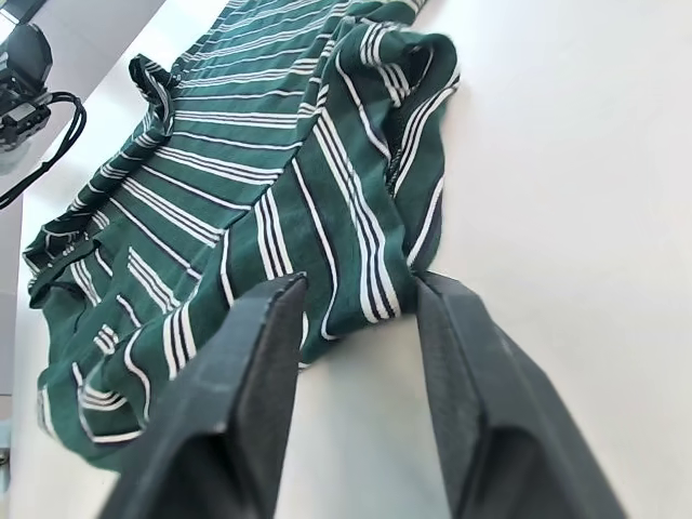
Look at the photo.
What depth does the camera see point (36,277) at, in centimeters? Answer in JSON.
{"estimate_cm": 28.5}
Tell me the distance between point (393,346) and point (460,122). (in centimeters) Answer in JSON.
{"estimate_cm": 8.8}
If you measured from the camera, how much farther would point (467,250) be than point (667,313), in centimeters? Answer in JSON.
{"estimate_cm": 2.8}
